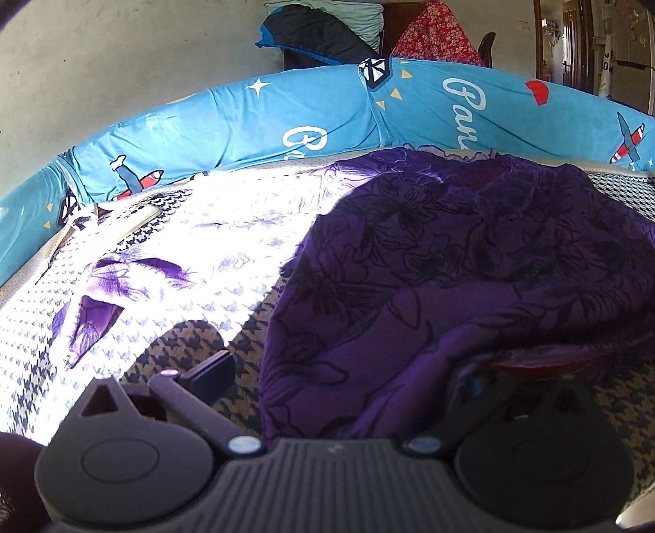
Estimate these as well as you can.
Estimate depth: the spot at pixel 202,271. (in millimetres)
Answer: The spot at pixel 202,271 sits about 300 mm away.
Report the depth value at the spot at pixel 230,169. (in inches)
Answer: About 19.3 in from the camera.
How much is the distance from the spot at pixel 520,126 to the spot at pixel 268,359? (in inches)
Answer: Best guess: 22.5 in.
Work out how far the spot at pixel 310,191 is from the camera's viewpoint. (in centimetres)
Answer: 38.6 cm from the camera.
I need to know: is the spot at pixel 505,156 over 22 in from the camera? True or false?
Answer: False.
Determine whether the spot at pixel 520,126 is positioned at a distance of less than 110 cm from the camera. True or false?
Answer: True.
